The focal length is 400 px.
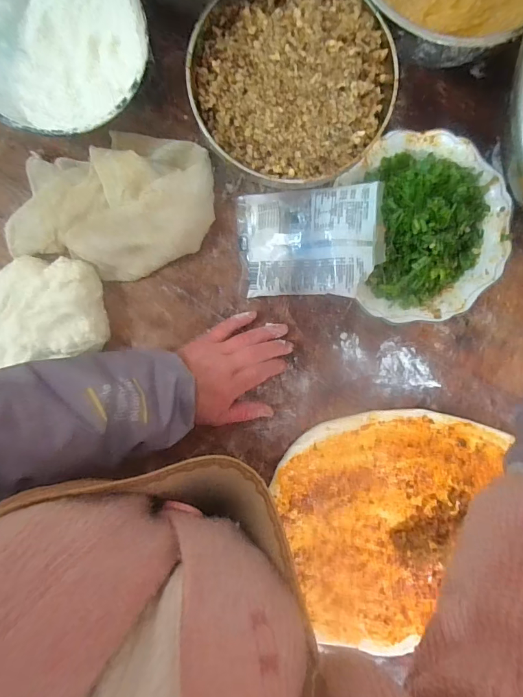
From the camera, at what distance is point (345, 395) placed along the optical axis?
0.47 metres

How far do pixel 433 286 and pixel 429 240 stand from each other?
6.3cm

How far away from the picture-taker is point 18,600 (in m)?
0.16

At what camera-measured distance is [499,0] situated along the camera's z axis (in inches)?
14.49

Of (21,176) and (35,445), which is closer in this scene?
(35,445)

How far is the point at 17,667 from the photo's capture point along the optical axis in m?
0.14

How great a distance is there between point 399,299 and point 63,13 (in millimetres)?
431

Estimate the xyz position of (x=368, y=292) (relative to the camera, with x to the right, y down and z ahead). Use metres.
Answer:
(0.117, -0.062, 0.422)

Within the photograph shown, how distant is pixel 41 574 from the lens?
0.17 meters

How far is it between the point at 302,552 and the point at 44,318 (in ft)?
1.26

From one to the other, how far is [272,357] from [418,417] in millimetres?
190

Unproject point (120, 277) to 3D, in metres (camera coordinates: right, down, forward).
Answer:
(-0.154, -0.079, 0.434)

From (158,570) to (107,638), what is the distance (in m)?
0.04

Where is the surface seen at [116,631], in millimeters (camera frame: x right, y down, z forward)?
(-60, 117, 174)

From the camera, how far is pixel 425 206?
0.38 m

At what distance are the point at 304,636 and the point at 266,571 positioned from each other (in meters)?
0.04

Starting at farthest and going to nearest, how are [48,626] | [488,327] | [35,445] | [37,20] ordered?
[488,327] > [37,20] > [35,445] > [48,626]

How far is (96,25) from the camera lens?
1.173 feet

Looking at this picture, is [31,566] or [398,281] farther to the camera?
[398,281]

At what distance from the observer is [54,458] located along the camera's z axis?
297 millimetres

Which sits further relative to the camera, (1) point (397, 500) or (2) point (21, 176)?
(1) point (397, 500)

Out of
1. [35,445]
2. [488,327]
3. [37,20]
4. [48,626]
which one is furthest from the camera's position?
[488,327]

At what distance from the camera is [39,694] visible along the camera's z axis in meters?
0.14
